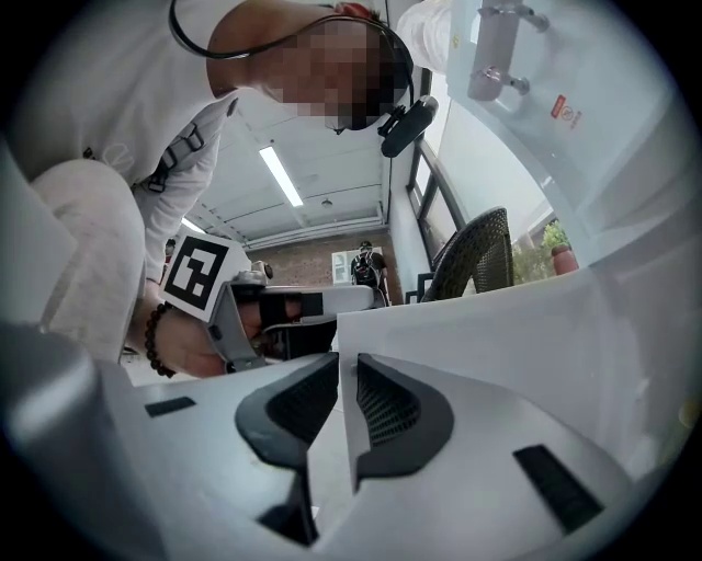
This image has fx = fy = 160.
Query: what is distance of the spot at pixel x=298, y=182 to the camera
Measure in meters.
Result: 2.636 m
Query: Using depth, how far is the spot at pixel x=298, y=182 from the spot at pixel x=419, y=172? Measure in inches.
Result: 79.1 in
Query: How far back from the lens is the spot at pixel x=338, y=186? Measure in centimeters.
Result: 283.4 cm
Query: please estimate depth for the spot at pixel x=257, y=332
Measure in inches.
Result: 4.9 in
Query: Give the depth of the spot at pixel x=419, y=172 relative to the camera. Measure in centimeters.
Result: 213.5 cm
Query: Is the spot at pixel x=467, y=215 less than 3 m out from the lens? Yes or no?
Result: yes
